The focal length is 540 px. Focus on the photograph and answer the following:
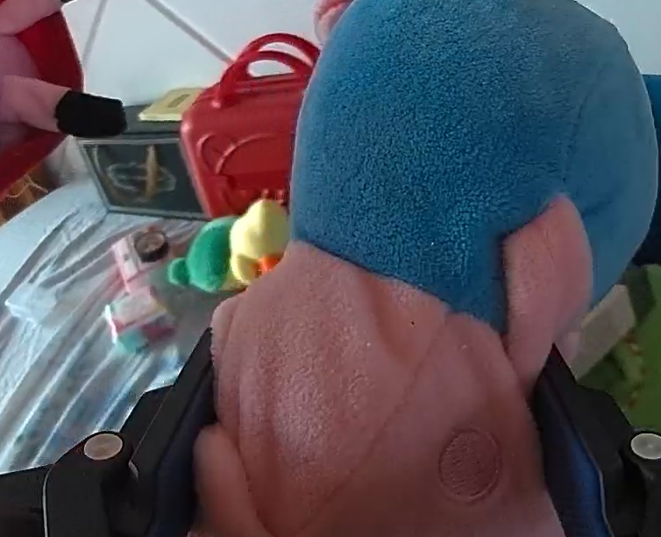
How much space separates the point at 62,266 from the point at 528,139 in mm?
955

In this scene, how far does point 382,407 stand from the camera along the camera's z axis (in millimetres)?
87

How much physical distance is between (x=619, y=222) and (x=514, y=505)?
6.2cm

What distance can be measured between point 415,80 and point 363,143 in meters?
0.015

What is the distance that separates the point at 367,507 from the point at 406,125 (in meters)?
0.068

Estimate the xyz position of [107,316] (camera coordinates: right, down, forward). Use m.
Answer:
(-0.319, 0.075, 0.731)

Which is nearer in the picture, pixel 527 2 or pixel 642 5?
pixel 527 2

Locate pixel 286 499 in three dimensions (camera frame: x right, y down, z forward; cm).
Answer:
(-0.8, 3.9, 8.6)

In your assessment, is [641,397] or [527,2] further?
[641,397]

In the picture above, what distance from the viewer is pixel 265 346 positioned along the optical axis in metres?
0.096

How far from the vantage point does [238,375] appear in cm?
9.8

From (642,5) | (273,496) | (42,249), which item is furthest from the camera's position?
(42,249)

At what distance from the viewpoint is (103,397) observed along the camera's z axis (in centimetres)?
68.0

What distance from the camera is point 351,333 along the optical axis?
9.2cm

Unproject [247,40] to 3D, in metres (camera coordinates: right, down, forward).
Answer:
(-0.138, -0.358, 0.805)

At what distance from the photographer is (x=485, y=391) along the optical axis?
3.65 inches

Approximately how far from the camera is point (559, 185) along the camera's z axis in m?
0.094

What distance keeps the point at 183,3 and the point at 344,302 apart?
33.37 inches

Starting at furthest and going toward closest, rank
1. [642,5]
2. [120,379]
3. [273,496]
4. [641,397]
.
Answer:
[120,379], [642,5], [641,397], [273,496]

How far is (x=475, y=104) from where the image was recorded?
0.093m

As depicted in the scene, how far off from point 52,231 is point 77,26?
0.400 meters

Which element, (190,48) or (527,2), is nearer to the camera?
(527,2)

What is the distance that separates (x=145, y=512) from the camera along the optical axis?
7.3cm
